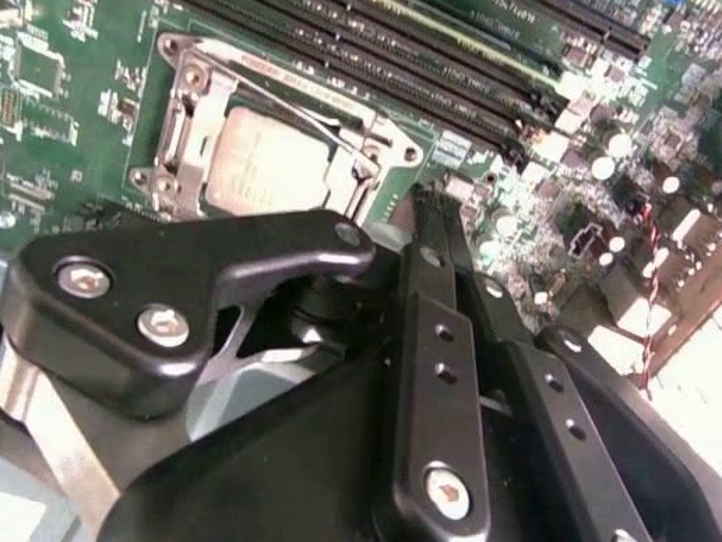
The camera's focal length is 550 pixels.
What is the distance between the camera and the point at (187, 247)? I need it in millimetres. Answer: From where the picture was taken, the point at (187, 247) is about 88 millimetres away.
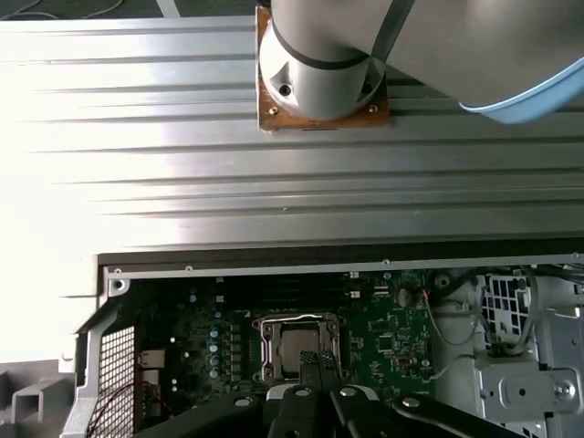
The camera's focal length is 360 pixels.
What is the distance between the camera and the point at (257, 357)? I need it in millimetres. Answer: From where the picture was taken, the point at (257, 357) is about 389 millimetres away.
